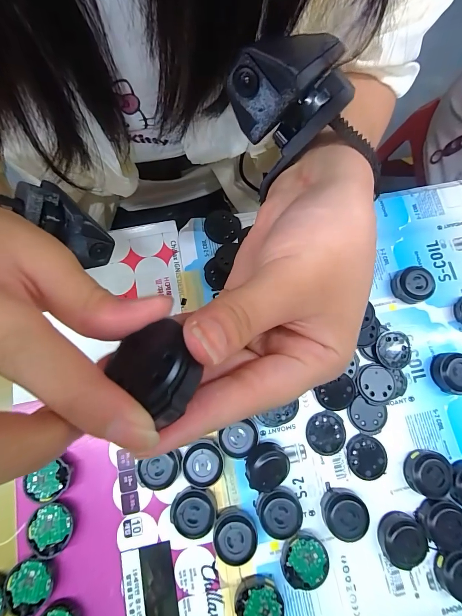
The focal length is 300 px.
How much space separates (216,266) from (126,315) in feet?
0.55

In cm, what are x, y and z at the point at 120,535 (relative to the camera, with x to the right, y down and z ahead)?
(-7.6, 15.7, 21.0)

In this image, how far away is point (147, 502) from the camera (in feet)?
0.71

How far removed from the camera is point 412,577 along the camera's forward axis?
20.9 centimetres

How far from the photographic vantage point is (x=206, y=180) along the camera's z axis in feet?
0.97

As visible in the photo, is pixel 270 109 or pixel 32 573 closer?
pixel 270 109

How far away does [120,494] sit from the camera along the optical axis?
8.51 inches

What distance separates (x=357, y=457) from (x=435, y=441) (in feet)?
0.21

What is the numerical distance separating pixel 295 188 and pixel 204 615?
10.53 inches

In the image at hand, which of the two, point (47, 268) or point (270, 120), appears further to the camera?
point (270, 120)

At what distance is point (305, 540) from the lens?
0.20 m

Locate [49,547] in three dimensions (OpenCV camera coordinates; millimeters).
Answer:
(-119, 157, 199)

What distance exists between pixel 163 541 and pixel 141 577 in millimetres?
25

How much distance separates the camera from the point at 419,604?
0.674 feet

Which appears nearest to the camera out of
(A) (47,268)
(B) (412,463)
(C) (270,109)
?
(A) (47,268)

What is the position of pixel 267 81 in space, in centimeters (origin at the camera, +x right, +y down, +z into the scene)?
(1.4, -8.7, 11.8)

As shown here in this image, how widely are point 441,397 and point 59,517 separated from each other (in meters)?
0.29

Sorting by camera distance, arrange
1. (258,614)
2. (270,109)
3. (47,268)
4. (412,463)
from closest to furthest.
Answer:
(47,268), (270,109), (258,614), (412,463)

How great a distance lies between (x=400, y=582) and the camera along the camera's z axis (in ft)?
0.68

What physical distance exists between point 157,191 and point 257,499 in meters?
0.27

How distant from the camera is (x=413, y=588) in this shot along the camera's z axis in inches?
8.16

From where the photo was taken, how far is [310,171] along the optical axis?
13.4 cm

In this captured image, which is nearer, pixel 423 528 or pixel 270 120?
pixel 270 120
